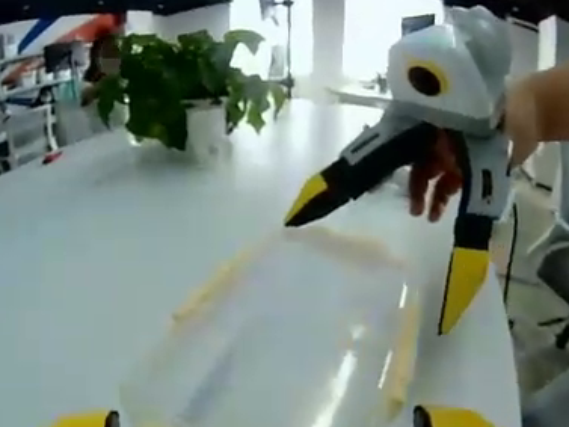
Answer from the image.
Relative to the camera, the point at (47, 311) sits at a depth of 0.230 metres.
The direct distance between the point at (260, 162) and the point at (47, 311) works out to 0.465 metres.
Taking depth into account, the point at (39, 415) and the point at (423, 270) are 0.370 metres apart.
